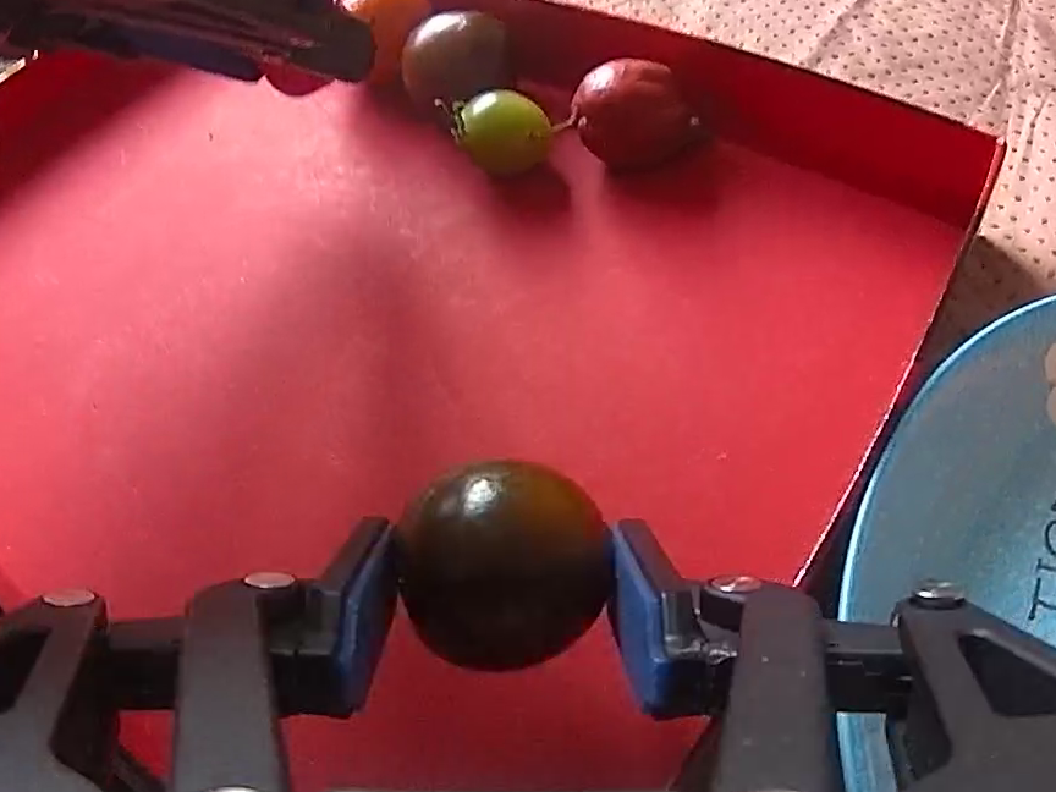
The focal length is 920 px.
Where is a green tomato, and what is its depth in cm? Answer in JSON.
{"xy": [501, 126], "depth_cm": 26.5}
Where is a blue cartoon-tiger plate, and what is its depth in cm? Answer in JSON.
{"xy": [1051, 474], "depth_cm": 18.2}
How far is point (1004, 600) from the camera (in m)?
0.164
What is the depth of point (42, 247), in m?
0.289
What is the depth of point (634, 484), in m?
0.203
